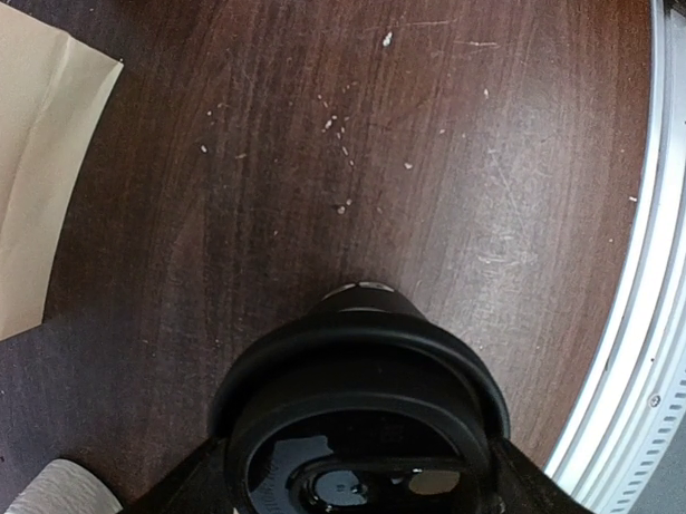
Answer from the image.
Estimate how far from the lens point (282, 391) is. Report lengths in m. About 0.078 metres.
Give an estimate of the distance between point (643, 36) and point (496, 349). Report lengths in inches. About 9.7 inches.
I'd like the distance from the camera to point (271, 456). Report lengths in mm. About 79 millimetres.
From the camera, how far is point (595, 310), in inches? About 8.0 inches.
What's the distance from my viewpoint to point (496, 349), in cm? About 21.1 centimetres.
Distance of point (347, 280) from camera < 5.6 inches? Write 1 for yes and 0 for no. 0
